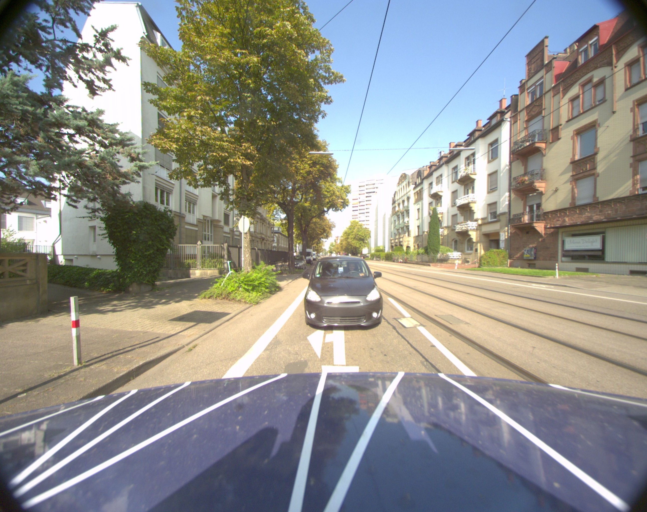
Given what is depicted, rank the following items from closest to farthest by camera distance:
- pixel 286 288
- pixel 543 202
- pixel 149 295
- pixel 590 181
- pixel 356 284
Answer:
pixel 356 284 < pixel 149 295 < pixel 286 288 < pixel 590 181 < pixel 543 202

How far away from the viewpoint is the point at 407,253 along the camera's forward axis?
43117 mm

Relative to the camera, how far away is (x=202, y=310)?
6733 mm

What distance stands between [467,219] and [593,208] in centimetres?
1417

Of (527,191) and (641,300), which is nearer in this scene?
(641,300)

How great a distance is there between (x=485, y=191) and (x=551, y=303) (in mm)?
24699

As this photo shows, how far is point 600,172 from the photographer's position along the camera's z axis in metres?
15.9

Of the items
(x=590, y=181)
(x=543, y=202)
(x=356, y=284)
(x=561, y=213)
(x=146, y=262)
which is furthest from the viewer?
(x=543, y=202)

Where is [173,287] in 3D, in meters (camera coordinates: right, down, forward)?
(-6.78, 1.31, 10.20)

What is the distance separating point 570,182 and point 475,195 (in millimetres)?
10248

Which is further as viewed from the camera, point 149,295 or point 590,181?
point 590,181

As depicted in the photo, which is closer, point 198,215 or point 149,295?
point 149,295

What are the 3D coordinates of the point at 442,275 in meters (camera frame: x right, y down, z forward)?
(9.07, 1.31, 17.50)

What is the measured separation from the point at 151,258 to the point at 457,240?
37021 mm

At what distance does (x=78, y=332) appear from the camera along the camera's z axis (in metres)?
4.70

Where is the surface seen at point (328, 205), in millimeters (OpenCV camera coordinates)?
(458, -6925, 30026)

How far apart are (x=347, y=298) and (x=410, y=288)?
23.4ft

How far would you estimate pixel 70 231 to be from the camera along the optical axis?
70.5 feet

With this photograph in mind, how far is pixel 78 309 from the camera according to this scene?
250 inches

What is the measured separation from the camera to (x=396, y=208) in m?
60.4

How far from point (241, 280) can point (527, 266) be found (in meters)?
25.9

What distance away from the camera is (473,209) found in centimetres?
2812

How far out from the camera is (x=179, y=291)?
939cm
